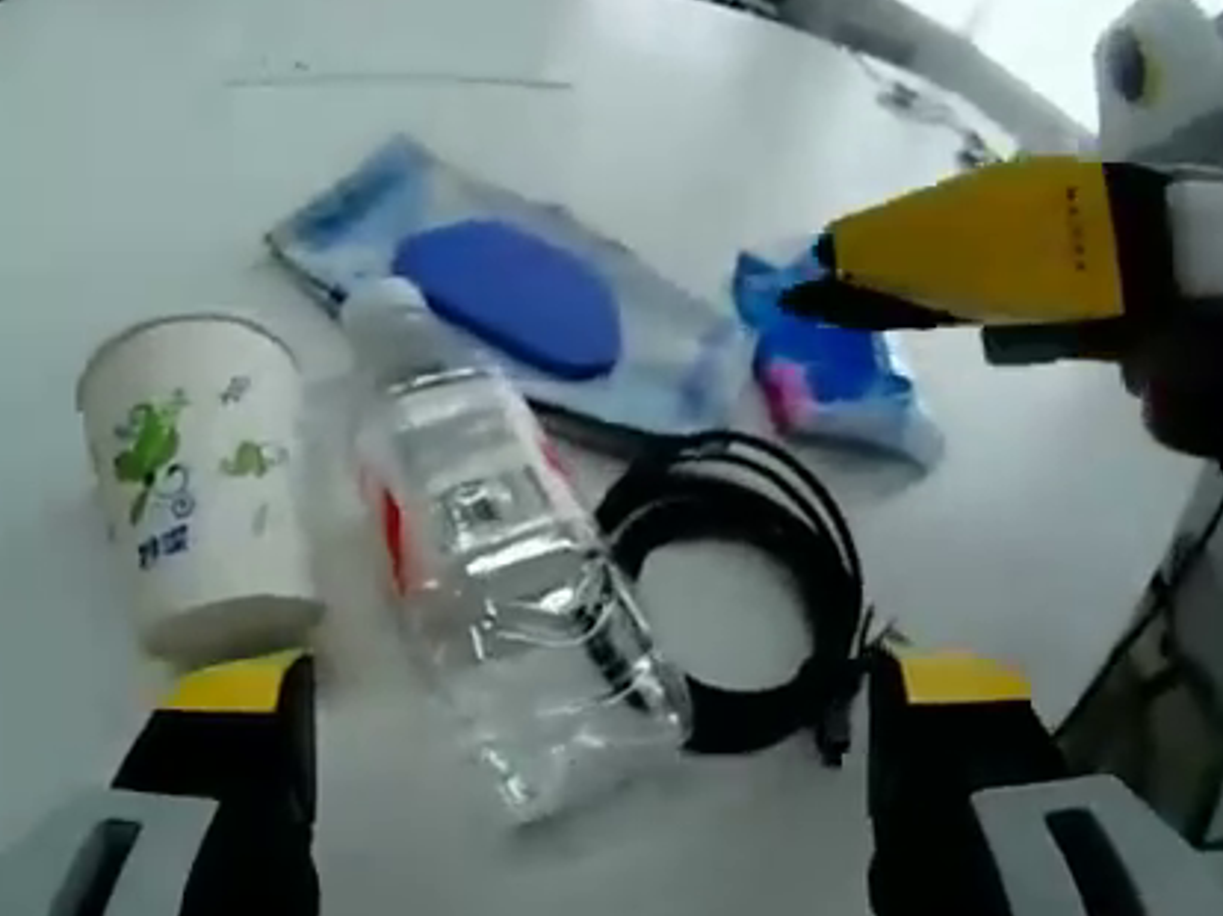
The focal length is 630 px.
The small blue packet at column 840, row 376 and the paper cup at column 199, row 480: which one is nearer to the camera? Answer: That's the paper cup.
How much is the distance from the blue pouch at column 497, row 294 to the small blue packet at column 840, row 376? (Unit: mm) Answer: ~166 millimeters
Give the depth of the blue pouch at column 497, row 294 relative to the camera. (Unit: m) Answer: That's 0.270 meters.
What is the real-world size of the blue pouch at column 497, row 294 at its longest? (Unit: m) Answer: It comes to about 0.110 meters.
